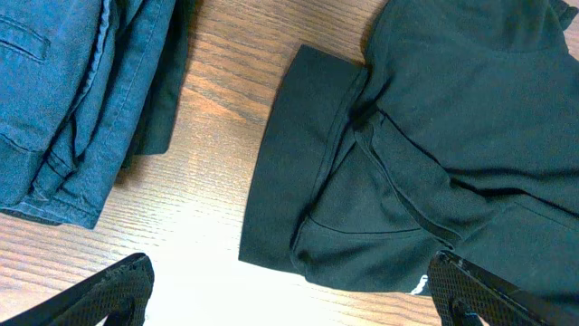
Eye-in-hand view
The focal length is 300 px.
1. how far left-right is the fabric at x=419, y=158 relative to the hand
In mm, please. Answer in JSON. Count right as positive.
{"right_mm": 130}
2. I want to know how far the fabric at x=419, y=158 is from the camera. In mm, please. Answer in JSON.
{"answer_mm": 301}
